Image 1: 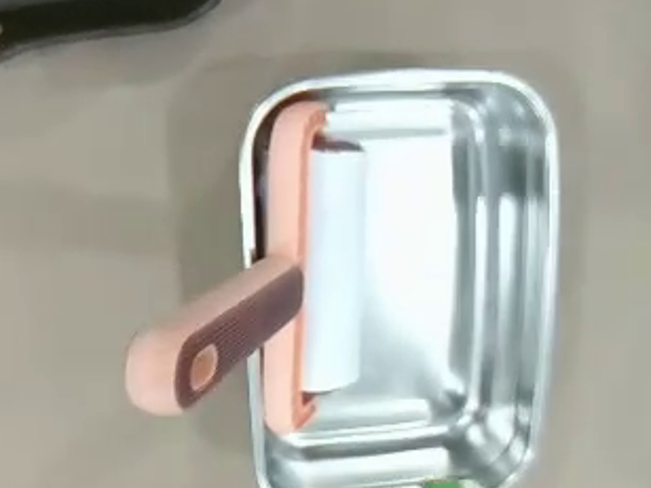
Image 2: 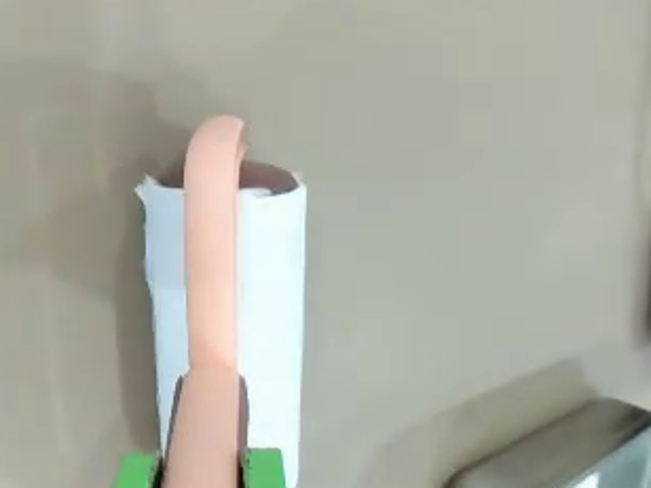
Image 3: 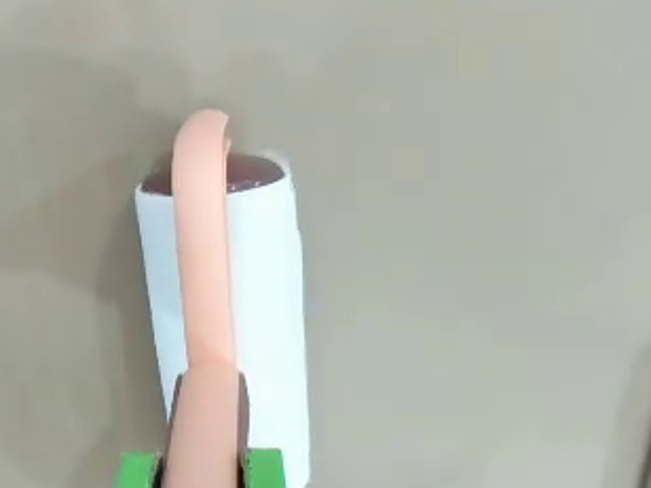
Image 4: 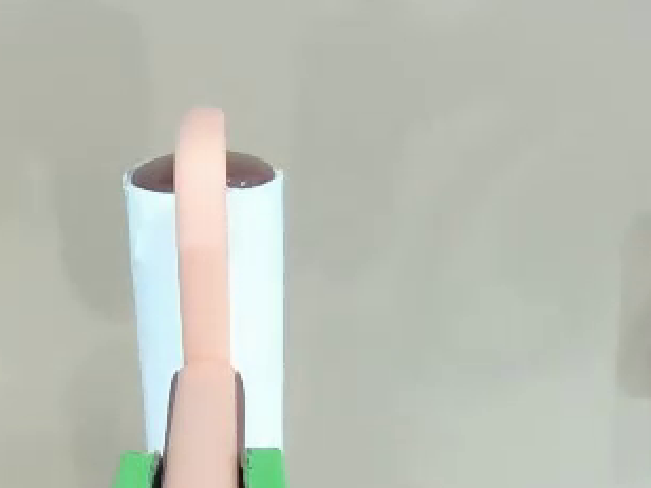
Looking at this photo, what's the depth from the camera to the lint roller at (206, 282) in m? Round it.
Roughly 0.17m from the viewpoint.
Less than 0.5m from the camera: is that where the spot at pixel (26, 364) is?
Yes.
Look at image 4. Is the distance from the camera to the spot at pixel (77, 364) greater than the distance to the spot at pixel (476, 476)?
No.
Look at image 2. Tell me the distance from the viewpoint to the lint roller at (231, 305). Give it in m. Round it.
That's 0.17m.
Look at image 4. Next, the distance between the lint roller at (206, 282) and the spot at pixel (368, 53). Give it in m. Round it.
Looks like 0.25m.
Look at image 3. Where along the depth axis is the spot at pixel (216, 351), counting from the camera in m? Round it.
The camera is 0.18m from the spot at pixel (216, 351).
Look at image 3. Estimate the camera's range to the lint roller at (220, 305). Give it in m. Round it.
0.17m from the camera.
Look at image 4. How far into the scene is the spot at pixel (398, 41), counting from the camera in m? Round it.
I'd estimate 0.40m.
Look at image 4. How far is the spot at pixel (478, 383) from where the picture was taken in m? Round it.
Estimated at 0.44m.
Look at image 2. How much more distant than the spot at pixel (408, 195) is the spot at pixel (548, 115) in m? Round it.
Just about 0.06m.
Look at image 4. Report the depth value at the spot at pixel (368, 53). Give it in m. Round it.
Maybe 0.39m.
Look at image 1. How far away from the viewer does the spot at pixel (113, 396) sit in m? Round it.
About 0.35m.
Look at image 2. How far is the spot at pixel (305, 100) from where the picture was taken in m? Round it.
That's 0.26m.
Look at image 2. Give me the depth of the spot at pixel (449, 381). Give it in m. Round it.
Looks like 0.35m.
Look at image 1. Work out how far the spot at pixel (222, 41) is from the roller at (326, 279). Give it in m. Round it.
Straight line: 0.11m.
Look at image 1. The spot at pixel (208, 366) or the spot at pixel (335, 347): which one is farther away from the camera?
The farther one is the spot at pixel (335, 347).
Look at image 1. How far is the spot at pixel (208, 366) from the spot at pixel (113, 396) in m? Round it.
Around 0.16m.
